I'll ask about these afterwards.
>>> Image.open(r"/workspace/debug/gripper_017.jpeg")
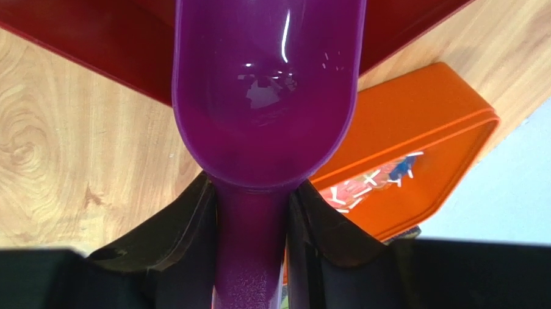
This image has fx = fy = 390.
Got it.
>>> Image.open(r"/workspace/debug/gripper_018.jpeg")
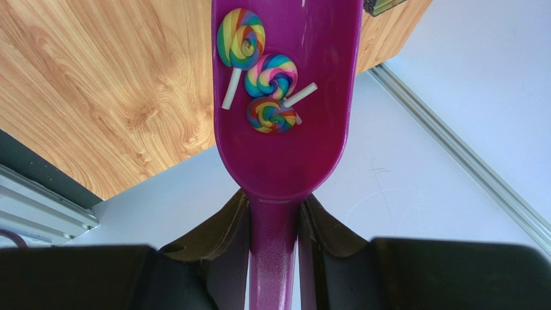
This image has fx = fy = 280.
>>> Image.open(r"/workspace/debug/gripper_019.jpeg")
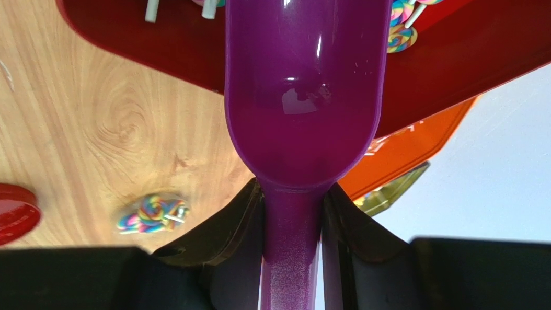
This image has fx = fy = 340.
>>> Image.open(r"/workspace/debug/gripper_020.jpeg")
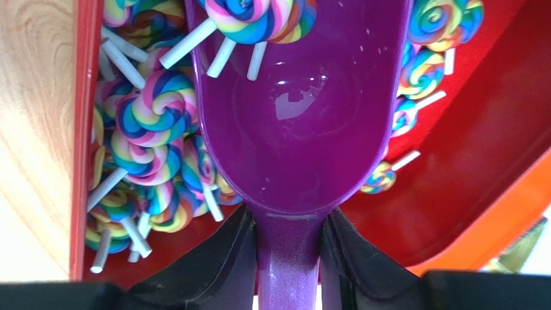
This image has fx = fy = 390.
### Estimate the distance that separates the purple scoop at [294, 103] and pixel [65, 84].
It comes to 98 millimeters.

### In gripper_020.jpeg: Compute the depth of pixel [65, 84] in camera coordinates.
It's roughly 154 millimeters from the lens.

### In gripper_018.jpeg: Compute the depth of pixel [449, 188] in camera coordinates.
That's 604 millimeters.

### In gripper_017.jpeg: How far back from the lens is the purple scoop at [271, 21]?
About 102 millimeters.

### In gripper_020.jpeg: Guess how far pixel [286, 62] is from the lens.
It's 110 millimeters away.

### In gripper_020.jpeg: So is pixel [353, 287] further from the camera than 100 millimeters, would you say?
no

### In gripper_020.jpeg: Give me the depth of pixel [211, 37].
Around 110 millimeters.

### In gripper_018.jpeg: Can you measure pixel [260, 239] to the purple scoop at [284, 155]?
Approximately 39 millimeters.

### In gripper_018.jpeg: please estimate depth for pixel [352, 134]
Approximately 646 millimeters.

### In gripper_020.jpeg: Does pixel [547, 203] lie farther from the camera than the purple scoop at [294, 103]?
yes

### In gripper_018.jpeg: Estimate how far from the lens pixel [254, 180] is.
Approximately 117 millimeters.

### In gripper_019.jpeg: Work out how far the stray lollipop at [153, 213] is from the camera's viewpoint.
Approximately 306 millimeters.

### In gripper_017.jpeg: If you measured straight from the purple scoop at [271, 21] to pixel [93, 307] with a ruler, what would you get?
About 83 millimeters.

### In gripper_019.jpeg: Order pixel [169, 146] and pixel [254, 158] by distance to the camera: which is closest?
Looks like pixel [254, 158].

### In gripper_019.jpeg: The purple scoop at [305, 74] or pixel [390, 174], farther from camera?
My answer is pixel [390, 174].

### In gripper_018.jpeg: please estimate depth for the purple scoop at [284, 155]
It's about 121 millimeters away.

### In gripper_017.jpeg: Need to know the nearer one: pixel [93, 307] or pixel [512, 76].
That would be pixel [93, 307].

